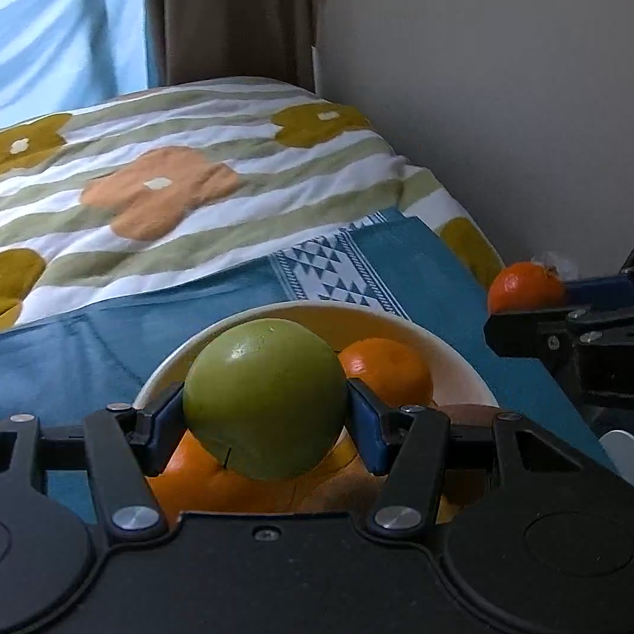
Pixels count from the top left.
1. Starting at the blue cloth seen at 28,28 in the picture, would you move down or up to reach the green apple?
down
2. From the blue cloth seen at 28,28, in which camera directions and by how much does the orange seen at 388,366 lie? Left/right, up/down, forward/back please. Answer in cm. Use signs: + is right and down and forward.
(83.2, 87.7, -87.3)
3. Where is the green apple relative to the orange seen at 388,366 in the image, left or right?
left
